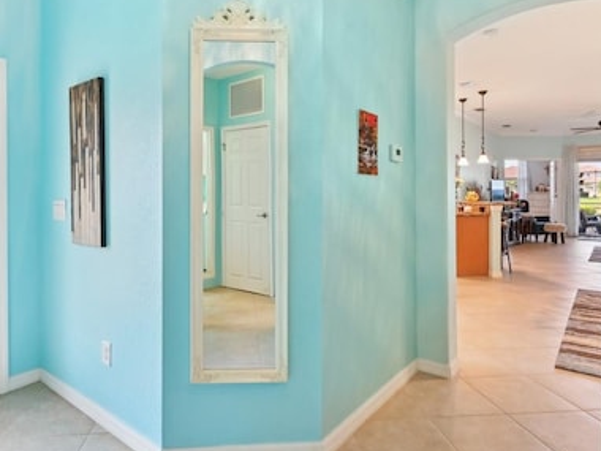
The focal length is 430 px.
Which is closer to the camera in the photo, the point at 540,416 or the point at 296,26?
the point at 296,26

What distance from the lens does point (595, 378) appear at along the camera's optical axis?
3.33m

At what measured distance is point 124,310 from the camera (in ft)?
7.32

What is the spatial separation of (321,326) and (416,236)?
4.38 feet

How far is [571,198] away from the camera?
12.1 meters

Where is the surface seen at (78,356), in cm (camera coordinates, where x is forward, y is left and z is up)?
(255, 135, -78)

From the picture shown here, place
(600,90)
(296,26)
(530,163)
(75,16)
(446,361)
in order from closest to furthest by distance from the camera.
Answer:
(296,26)
(75,16)
(446,361)
(600,90)
(530,163)

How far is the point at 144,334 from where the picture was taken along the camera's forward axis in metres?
2.13

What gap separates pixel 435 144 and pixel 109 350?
2.46 metres

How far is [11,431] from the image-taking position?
7.47 feet

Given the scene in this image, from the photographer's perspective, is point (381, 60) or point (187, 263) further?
point (381, 60)

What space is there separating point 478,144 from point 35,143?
10.2m

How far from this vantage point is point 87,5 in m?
2.31

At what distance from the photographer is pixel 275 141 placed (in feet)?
6.87

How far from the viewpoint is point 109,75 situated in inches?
86.8

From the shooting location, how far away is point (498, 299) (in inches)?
216

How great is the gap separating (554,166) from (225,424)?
12669mm

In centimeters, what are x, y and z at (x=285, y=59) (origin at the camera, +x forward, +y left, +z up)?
(202, 8, 80)

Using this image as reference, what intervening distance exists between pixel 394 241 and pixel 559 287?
4329 mm

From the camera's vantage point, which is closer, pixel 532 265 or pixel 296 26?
pixel 296 26

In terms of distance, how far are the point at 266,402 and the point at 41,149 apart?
7.02 feet

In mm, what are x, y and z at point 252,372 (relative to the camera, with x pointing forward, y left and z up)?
(2132, 244, -694)

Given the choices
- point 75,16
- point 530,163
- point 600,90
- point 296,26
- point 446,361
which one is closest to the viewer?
point 296,26
